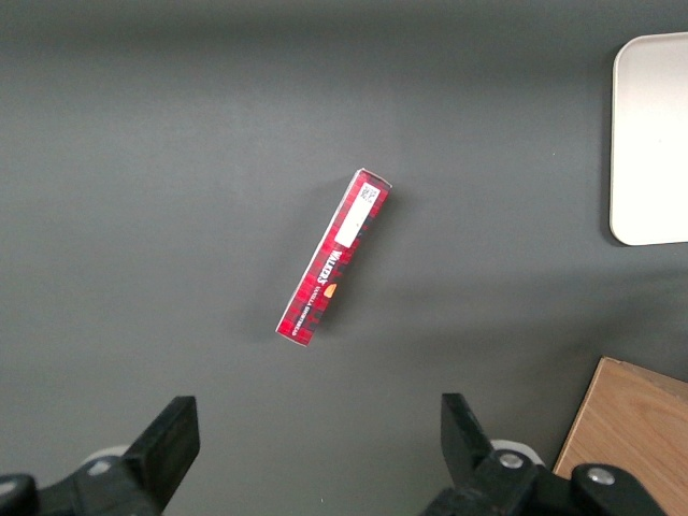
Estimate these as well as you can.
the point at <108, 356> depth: 22.6 inches
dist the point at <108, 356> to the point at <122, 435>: 5.1 inches
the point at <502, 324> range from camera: 22.6 inches
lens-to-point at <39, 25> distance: 20.0 inches
